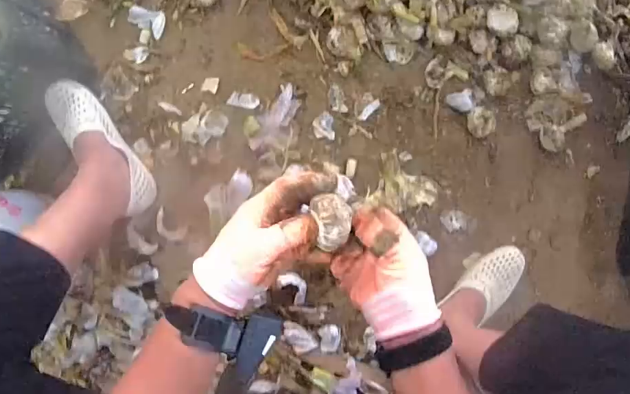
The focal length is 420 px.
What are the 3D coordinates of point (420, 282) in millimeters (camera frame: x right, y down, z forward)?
(93, 76, 359)

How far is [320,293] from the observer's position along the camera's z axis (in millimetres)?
614

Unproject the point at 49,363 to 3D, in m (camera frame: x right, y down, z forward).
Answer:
(-0.410, 0.280, 0.536)

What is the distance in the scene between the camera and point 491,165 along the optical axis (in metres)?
0.62

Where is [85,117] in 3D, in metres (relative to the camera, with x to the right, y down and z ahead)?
(-0.324, -0.109, 0.526)

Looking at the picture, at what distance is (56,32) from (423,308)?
2.100ft

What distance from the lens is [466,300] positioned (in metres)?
0.58

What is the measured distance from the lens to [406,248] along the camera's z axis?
374 millimetres

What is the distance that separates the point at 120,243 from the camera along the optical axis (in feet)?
2.06

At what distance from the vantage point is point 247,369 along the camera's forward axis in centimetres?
36.4

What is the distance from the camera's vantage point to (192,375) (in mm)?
326

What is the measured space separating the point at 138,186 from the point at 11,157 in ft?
0.87

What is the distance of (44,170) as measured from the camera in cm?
67.5

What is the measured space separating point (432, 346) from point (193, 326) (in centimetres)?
20.3

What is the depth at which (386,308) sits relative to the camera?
0.35 meters
